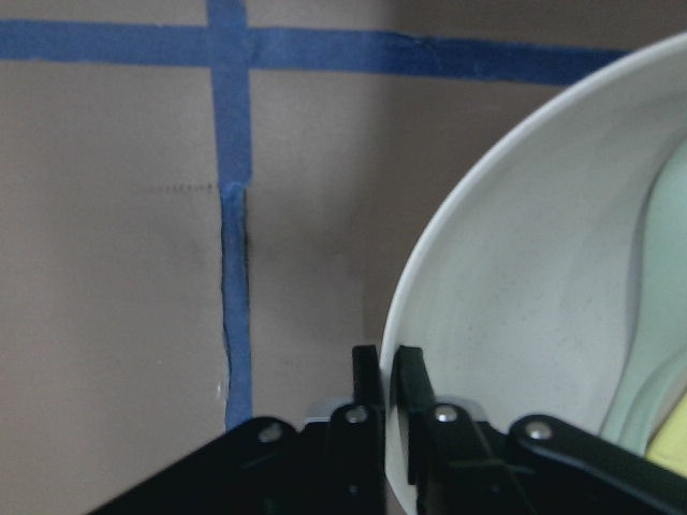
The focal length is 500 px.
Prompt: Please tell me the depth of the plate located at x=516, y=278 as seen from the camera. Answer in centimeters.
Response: The camera is 16 centimeters from the plate located at x=516, y=278.

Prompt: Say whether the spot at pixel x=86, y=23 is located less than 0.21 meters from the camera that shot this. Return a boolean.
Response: True

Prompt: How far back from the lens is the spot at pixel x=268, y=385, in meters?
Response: 0.18 meters from the camera.

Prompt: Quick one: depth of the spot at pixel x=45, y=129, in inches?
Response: Somewhere near 5 inches.

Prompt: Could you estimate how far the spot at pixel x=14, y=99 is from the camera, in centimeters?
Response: Roughly 14 centimeters.

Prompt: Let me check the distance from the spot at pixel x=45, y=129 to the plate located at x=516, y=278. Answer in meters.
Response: 0.15 meters

